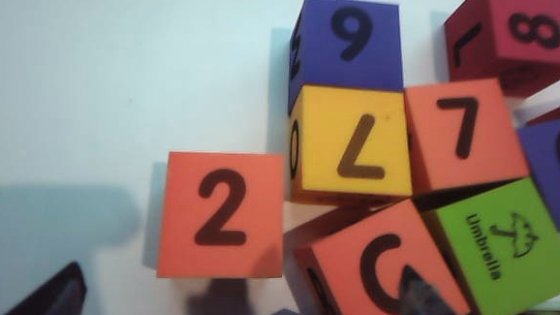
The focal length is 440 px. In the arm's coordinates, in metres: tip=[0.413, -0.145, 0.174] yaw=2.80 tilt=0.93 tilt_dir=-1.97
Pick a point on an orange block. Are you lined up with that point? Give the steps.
Orange block: pixel (223, 198)
Where the gripper would land if lowered vertically: (235, 294)
Gap right in the picture: about -0.007 m
Gap up in the picture: about 0.036 m
Picture right, in the arm's axes = (cos(yaw), sin(yaw)) = (cos(2.80), sin(2.80)) = (-0.942, 0.335)
Picture up, in the arm's axes = (-sin(yaw), cos(yaw)) = (-0.335, -0.942)
Move = gap right * picture right + gap up * picture up = -0.007 * (-0.942, 0.335) + 0.036 * (-0.335, -0.942) = (-0.005, -0.036) m
Goal = tip + move = (0.413, -0.145) + (-0.005, -0.036) = (0.408, -0.181) m
Distance to move = sqrt((-0.005)^2 + (-0.036)^2) = 0.036 m
Lined up (within 0.02 m)? 0.036 >= 0.02, so no
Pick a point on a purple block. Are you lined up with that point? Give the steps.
Purple block: pixel (346, 41)
Where the gripper would land if lowered vertically: (235, 294)
Gap right in the picture: about 0.047 m
Gap up in the picture: about 0.116 m
Picture right, in the arm's axes = (cos(yaw), sin(yaw)) = (cos(2.80), sin(2.80)) = (-0.942, 0.335)
Picture up, in the arm's axes = (-sin(yaw), cos(yaw)) = (-0.335, -0.942)
Move = gap right * picture right + gap up * picture up = 0.047 * (-0.942, 0.335) + 0.116 * (-0.335, -0.942) = (-0.083, -0.094) m
Goal = tip + move = (0.413, -0.145) + (-0.083, -0.094) = (0.330, -0.239) m
Distance to move = sqrt((-0.083)^2 + (-0.094)^2) = 0.125 m
Lined up (within 0.02 m)? 0.125 >= 0.02, so no
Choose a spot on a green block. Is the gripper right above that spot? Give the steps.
Green block: pixel (499, 238)
Where the gripper would land if lowered vertically: (235, 294)
Gap right in the picture: about 0.114 m
Gap up in the picture: about 0.025 m
Picture right, in the arm's axes = (cos(yaw), sin(yaw)) = (cos(2.80), sin(2.80)) = (-0.942, 0.335)
Picture up, in the arm's axes = (-sin(yaw), cos(yaw)) = (-0.335, -0.942)
Move = gap right * picture right + gap up * picture up = 0.114 * (-0.942, 0.335) + 0.025 * (-0.335, -0.942) = (-0.116, 0.015) m
Goal = tip + move = (0.413, -0.145) + (-0.116, 0.015) = (0.297, -0.130) m
Distance to move = sqrt((-0.116)^2 + 0.015^2) = 0.117 m
Lined up (within 0.02 m)? 0.117 >= 0.02, so no
